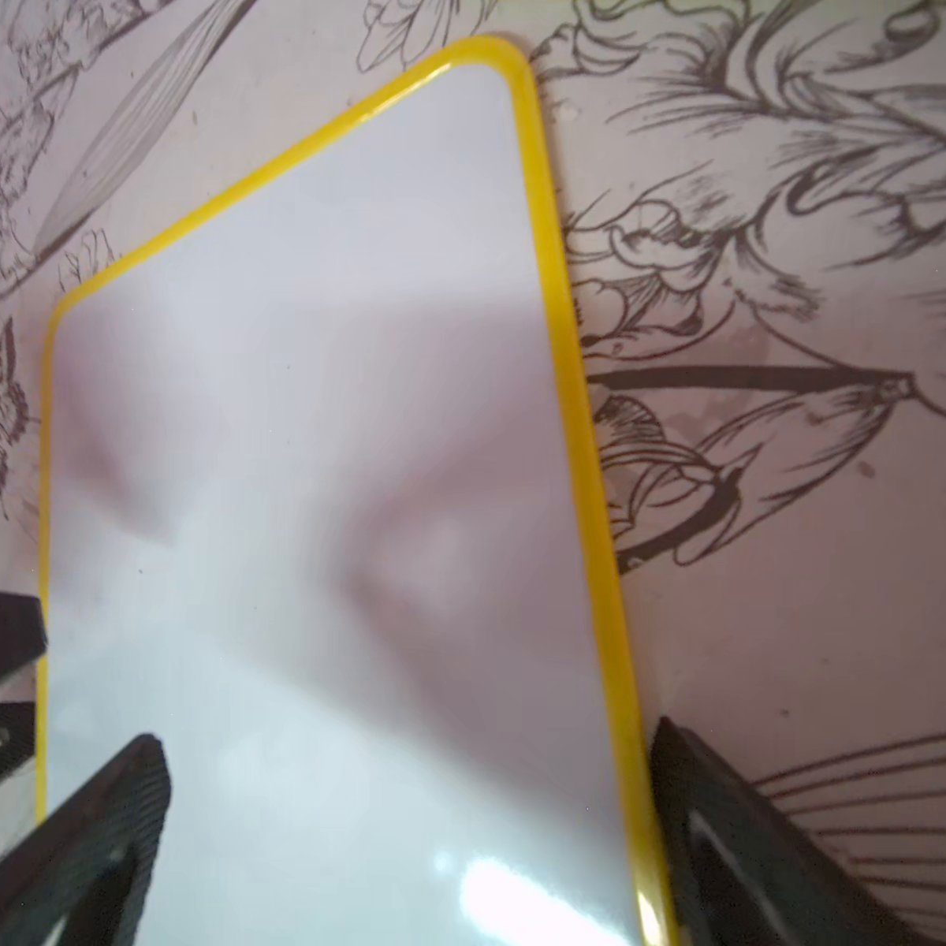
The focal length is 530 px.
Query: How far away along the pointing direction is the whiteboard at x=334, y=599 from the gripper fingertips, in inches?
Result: Roughly 1.8 inches ahead of the tips.
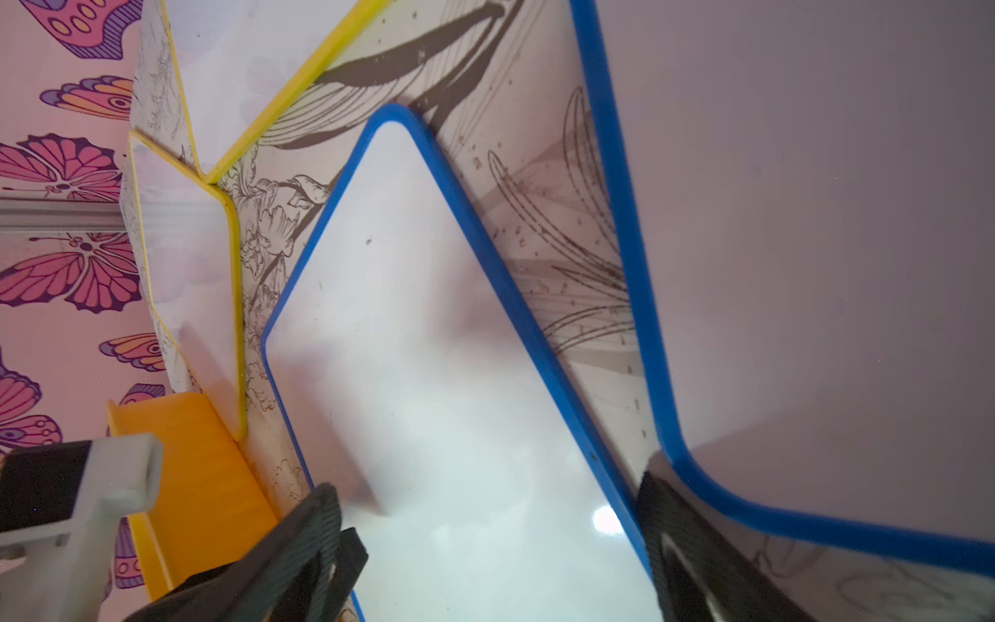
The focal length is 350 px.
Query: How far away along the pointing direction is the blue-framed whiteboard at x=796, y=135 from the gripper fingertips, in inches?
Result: Roughly 0.5 inches ahead of the tips.
